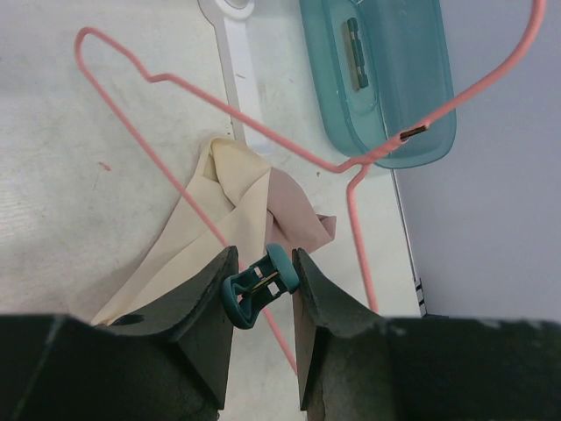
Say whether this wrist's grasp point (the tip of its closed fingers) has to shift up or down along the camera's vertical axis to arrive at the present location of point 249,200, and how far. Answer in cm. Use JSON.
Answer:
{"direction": "up", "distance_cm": 3.1}

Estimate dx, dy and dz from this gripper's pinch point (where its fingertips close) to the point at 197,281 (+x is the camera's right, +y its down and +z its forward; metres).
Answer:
(-0.019, 0.003, -0.048)

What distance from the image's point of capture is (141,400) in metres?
0.052

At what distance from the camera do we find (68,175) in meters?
0.283

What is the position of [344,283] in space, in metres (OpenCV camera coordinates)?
(0.093, 0.098, 0.489)

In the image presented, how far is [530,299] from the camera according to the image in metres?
0.544

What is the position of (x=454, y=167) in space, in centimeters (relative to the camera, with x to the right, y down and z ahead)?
(29.5, -7.9, 57.5)

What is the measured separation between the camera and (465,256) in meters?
0.599

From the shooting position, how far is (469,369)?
3.0 centimetres

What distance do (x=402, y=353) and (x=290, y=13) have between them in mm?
508

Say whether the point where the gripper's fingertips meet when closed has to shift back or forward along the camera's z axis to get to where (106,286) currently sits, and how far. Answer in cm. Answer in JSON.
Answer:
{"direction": "forward", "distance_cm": 14.6}

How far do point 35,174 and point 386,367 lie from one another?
1.033 ft

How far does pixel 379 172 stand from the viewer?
1.840ft

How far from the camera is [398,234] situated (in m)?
0.584

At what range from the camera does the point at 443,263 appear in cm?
63.3

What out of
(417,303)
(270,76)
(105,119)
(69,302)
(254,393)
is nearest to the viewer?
(69,302)

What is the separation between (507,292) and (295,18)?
0.542 m

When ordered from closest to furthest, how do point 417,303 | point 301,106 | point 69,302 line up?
1. point 69,302
2. point 301,106
3. point 417,303

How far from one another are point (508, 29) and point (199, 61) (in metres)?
0.430

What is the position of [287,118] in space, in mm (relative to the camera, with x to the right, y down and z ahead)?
(11, -122, 440)

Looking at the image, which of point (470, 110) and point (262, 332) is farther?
point (470, 110)

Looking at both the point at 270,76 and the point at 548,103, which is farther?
the point at 548,103

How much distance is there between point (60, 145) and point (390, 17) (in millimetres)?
520

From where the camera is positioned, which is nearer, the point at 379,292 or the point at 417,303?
the point at 379,292

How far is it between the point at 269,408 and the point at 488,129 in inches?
19.78

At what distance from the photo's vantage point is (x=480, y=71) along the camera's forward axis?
51.2 cm

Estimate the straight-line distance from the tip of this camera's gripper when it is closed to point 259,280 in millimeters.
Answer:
22
